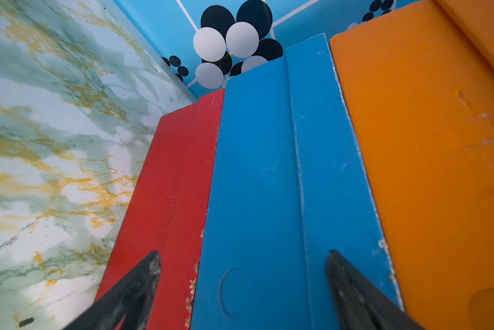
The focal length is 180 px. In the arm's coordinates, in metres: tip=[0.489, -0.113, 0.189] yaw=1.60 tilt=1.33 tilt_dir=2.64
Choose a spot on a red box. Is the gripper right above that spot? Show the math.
Red box: pixel (175, 186)
Going straight down, the gripper lands at: (64, 264)
Error right in the picture ≈ 0.042 m
Error up in the picture ≈ 0.070 m
Picture right, in the arm's axes = (cos(yaw), sin(yaw)) = (cos(1.60), sin(1.60)) = (-0.029, 1.000)
Picture up, in the arm's axes = (-sin(yaw), cos(yaw)) = (-1.000, -0.029)
Move = error right × picture right + error up × picture up = 0.042 × (-0.029, 1.000) + 0.070 × (-1.000, -0.029) = (-0.071, 0.040) m
Goal = tip + move = (0.489, -0.113) + (-0.071, 0.040) = (0.418, -0.073) m
Distance to move = √((-0.071)² + 0.040²) = 0.081 m
Lined up (within 0.02 m)? 0.081 ≥ 0.02, so no
